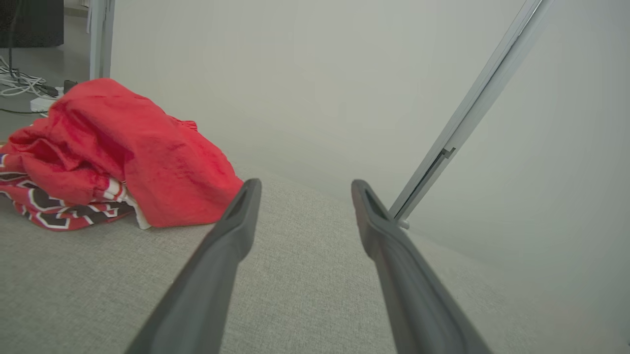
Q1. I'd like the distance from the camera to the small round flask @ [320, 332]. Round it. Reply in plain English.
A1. The camera can't see the small round flask from here.

Q2. From where this photo was taken, how far away is pixel [350, 307]? Round it. Reply in plain English.
A2. Its depth is about 10 inches.

Q3. Who is nearer to the camera, pixel [79, 103] or pixel [324, 139]? Reply in plain English.
A3. Pixel [79, 103], by the look of it.

Q4. How far from the camera would you say the garment @ [123, 157] is? Round it. Reply in plain English.
A4. Depth: 8 inches.

